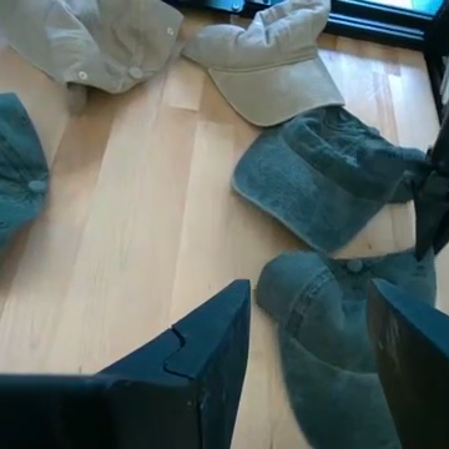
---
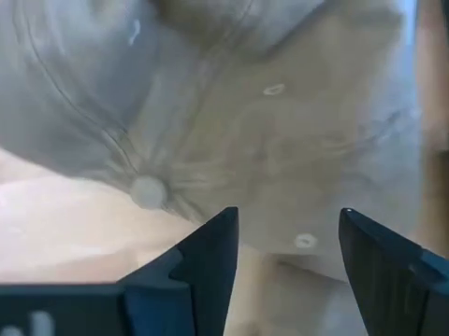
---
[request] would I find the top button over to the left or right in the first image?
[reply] Right
